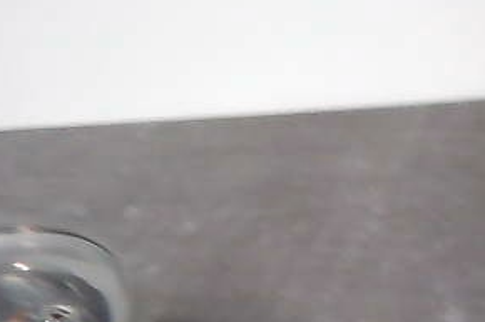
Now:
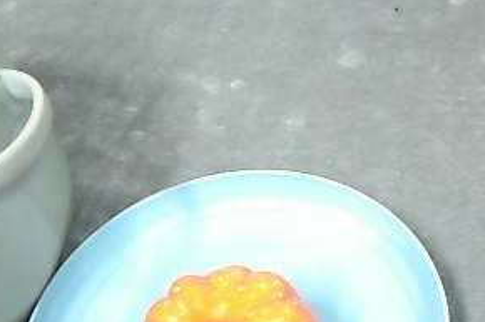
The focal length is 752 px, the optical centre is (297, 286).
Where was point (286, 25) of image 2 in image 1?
[394, 286]
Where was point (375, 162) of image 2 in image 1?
out of view
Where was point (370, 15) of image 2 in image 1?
[471, 277]
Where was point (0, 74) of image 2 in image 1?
out of view
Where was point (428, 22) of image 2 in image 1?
out of view
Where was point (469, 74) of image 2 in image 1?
out of view
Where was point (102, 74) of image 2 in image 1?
out of view
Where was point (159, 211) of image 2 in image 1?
out of view
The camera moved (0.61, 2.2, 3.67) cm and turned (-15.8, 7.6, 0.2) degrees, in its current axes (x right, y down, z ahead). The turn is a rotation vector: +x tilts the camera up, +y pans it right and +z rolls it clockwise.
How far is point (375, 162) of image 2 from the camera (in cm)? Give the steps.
In image 1: out of view, so can't triangulate
Depth: about 43.1 cm
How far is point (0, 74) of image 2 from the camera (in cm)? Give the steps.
In image 1: out of view, so can't triangulate
Depth: about 32.7 cm
